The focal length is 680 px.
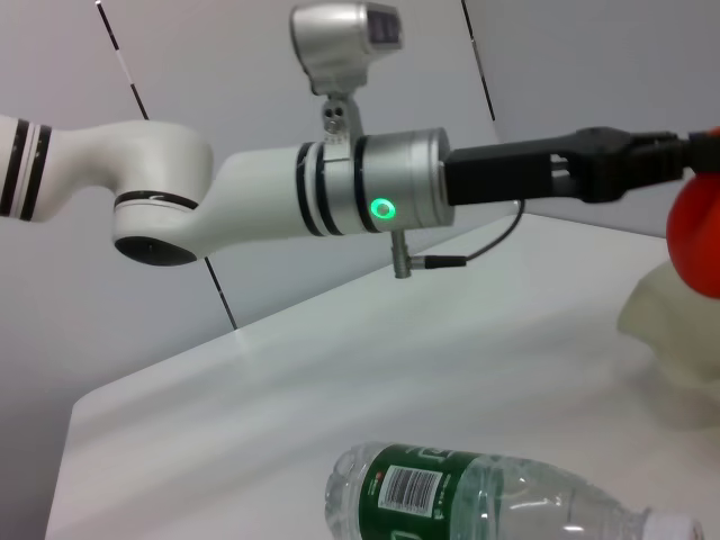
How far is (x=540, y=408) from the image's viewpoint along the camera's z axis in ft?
1.487

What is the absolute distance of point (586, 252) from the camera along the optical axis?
693 mm

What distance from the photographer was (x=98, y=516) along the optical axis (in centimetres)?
50.5

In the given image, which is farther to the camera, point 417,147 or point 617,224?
point 617,224

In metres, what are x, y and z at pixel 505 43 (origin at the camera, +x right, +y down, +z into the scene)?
(0.158, -0.262, 0.786)

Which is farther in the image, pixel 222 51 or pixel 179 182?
pixel 222 51

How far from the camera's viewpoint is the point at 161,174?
1.382 ft

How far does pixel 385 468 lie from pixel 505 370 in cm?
20.2

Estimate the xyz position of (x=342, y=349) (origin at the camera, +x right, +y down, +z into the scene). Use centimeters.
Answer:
(-2.4, 7.5, 65.4)

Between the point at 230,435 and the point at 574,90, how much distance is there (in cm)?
47.8

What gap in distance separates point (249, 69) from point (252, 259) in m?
0.219

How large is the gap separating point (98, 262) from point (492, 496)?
59.6 cm

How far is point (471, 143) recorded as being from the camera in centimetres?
87.2

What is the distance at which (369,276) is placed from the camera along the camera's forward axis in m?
0.848

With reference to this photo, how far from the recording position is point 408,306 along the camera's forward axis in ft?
2.312

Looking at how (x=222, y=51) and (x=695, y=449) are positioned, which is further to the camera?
(x=222, y=51)

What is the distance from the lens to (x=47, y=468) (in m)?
0.792

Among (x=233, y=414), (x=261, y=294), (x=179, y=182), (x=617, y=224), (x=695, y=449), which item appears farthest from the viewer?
(x=261, y=294)

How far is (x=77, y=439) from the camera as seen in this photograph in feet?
2.147

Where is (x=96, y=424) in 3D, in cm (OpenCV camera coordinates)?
(-26.5, 15.0, 67.3)

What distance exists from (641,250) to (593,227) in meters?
0.105

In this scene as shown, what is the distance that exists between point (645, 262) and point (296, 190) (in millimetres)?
380

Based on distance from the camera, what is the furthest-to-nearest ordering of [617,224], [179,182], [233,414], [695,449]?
[617,224], [233,414], [179,182], [695,449]
